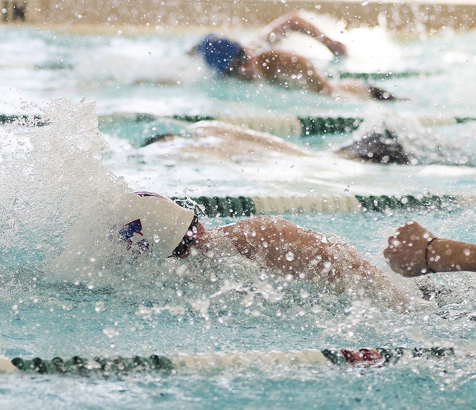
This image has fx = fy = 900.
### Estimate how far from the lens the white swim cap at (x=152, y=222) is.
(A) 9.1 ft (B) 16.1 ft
(A) 9.1 ft

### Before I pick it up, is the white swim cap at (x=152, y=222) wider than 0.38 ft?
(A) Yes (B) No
(A) Yes

